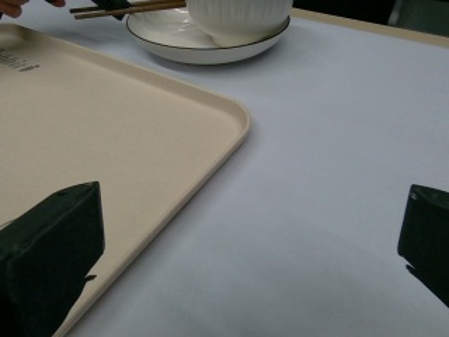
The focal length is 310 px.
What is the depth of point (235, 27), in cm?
29.4
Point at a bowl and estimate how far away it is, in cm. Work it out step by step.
Location: (237, 21)
Opposite edges: (195, 23), (282, 23)
Size in the image = 282 - 195 = 87 px
True size ≈ 8.7 cm
Depth = focal length * true size / size in the image = 310 * 8.7 / 87 = 31.0 cm
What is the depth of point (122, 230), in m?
0.179
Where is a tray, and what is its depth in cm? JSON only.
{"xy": [49, 117], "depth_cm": 25.7}
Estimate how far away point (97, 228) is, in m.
0.085
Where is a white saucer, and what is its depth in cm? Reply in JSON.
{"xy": [164, 31], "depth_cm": 35.8}
